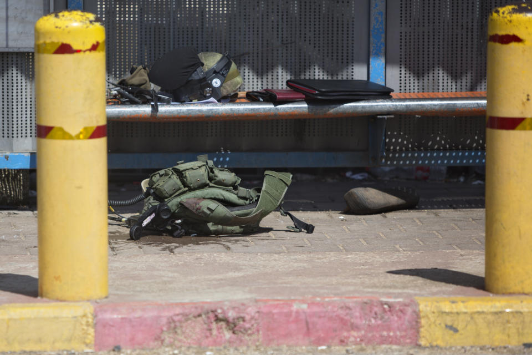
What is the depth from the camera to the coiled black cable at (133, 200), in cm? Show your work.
Opposite edges: (108, 204), (152, 191)
Physical span across the line of sight ≈ 38.8 cm
Span in the image = √((152 - 108)² + (204 - 191)²) = 46 px
Focal length ≈ 1570 px
Distance from the camera = focal length × physical span / span in the image = 1570 × 38.8 / 46 = 1324.3 cm
